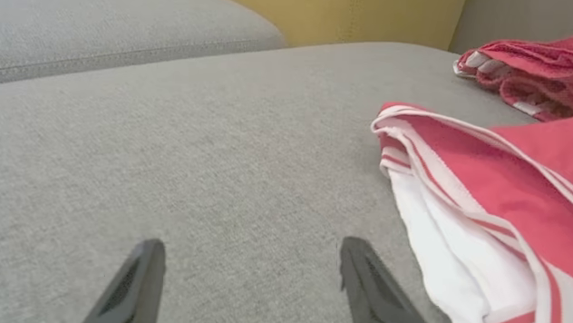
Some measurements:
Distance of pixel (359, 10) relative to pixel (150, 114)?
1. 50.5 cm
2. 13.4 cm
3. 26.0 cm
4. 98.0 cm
1
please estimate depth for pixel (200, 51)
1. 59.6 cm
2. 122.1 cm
1
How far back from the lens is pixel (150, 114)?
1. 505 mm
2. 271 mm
2
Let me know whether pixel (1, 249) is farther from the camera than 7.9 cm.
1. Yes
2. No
1
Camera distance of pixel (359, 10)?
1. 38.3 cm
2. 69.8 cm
2
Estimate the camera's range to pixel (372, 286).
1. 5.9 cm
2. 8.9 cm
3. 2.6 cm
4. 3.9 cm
2
